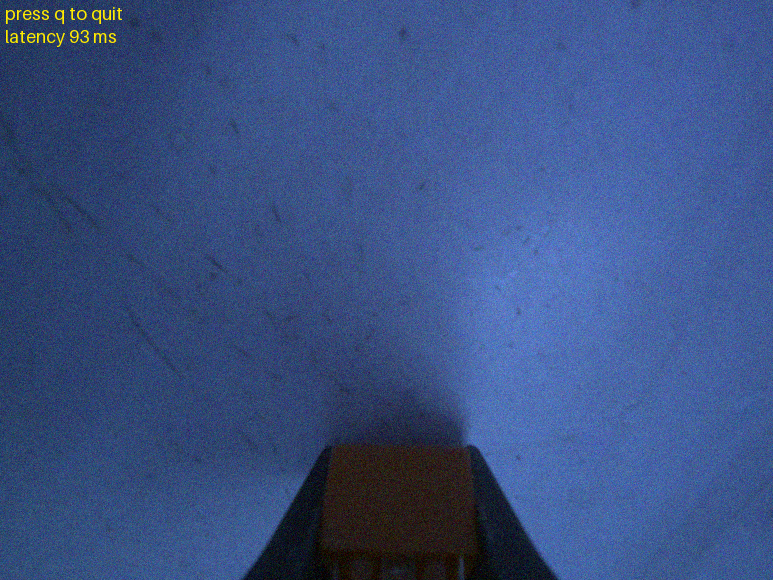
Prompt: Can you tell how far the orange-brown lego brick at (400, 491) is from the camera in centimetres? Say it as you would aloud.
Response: Seven centimetres

